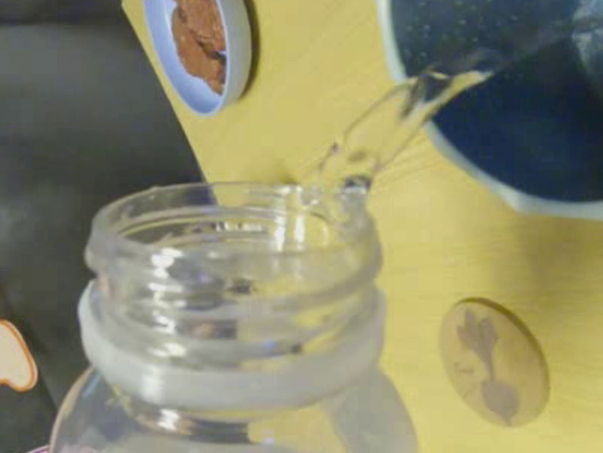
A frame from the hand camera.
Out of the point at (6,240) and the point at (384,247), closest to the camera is the point at (384,247).
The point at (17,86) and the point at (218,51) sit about 17.3 inches from each other.
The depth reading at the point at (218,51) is 15.8 inches.
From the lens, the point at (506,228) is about 9.2 inches away.
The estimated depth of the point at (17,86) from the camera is 25.5 inches.
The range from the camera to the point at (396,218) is 12.6 inches.
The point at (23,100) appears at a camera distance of 25.5 inches.
